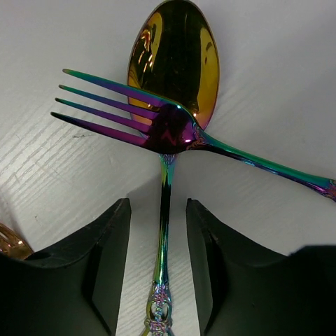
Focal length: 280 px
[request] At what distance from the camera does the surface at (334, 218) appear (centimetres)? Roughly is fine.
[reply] 16 cm.
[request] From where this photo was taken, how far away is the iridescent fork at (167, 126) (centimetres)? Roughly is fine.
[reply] 13 cm.
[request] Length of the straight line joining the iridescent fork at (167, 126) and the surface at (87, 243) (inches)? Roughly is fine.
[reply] 3 in.
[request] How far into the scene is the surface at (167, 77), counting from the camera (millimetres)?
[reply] 128 mm.
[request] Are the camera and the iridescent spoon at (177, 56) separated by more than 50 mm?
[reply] Yes.
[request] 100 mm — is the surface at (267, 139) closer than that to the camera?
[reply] No.
